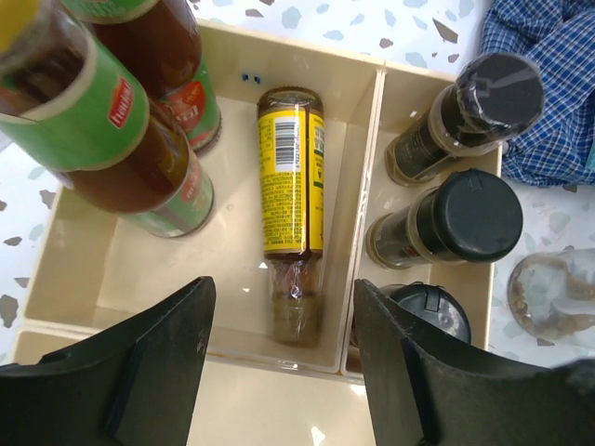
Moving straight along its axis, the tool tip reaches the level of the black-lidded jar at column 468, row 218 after 2.3 cm.
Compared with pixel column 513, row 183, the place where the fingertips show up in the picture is lower.
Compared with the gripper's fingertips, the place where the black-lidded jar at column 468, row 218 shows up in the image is higher.
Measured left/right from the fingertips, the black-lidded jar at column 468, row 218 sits 7.8 cm to the right.
